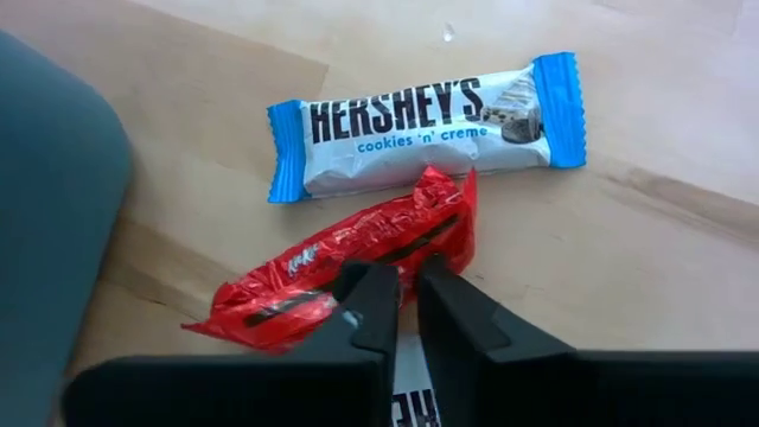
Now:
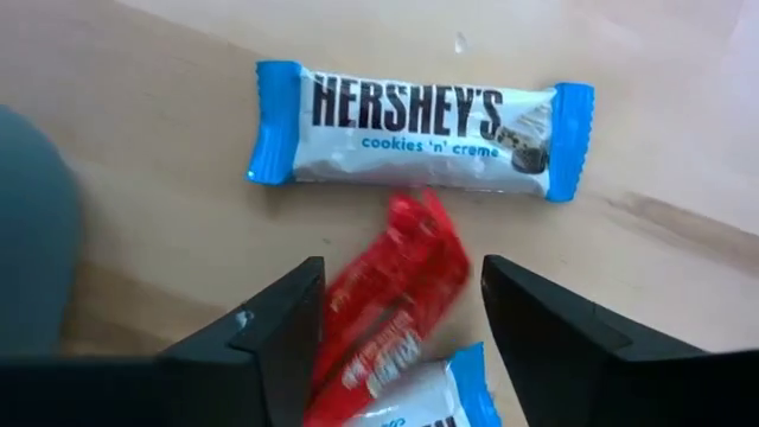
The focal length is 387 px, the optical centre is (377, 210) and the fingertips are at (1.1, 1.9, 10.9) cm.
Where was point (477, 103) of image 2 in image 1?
[456, 92]
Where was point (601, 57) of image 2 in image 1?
[590, 35]
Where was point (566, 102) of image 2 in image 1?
[547, 72]
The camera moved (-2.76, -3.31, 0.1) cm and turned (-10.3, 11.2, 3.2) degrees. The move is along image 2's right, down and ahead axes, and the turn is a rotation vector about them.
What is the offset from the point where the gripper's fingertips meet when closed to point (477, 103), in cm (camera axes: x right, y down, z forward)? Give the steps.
Same point in image 1: (456, 92)
Lens distortion: small
Corrected for the turn = (456, 92) rotated by (10.3, -11.2, -3.2) degrees = (373, 11)
Disparity in x = 373 - 477 = -104 px
Pixels from centre = 373 - 377 = -4 px
Depth = (focal length * move right - pixels from centre * move ahead) / disparity = (387 * (-2.76) - (-4) * 0.1) / (-104) = (-1068.12 - (-0.4)) / (-104) = -1067.72 / (-104) = 10.3 cm
Right of the camera = (x - centre x) * depth / focal length = (477 - 377) * 10.3 / 387 = 2.7 cm
Down from the camera = (y - centre y) * depth / focal length = (103 - 210) * 10.3 / 387 = -2.8 cm
Offset = (right, down, depth) - fingertips = (2.7, -2.8, 10.3) - (1.1, 1.9, 10.9) = (1.6, -4.7, -0.6) cm
If I closed now, would that point be between the fingertips? no
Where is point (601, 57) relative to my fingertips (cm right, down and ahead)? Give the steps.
Same point in image 1: (590, 35)
Lens distortion: small
Corrected for the turn = (590, 35) rotated by (10.3, -11.2, -3.2) degrees = (504, -48)
Disparity in y = -48 - 57 = -105 px
Pixels from centre = -48 - 210 = -258 px
Depth = (focal length * move down - pixels from centre * move ahead) / disparity = (387 * (-3.31) - (-258) * 0.1) / (-105) = (-1280.97 - (-25.8)) / (-105) = -1255.17 / (-105) = 12.0 cm
Right of the camera = (x - centre x) * depth / focal length = (601 - 377) * 12.0 / 387 = 6.9 cm
Down from the camera = (y - centre y) * depth / focal length = (57 - 210) * 12.0 / 387 = -4.7 cm
Offset = (right, down, depth) - fingertips = (6.9, -4.7, 12.0) - (1.1, 1.9, 10.9) = (5.8, -6.6, 1.1) cm
If I closed now, would that point be between the fingertips? no
